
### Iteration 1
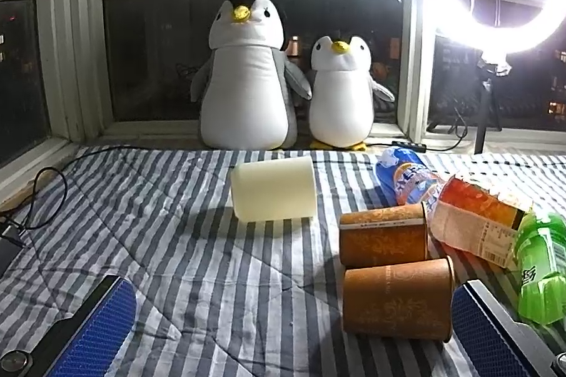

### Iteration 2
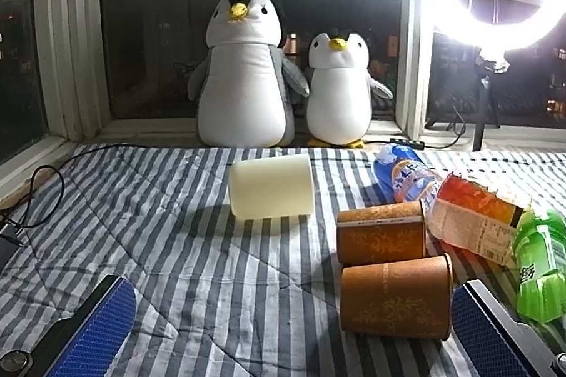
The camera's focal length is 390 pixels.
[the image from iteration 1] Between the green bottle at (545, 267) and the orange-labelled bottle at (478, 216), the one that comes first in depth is the green bottle.
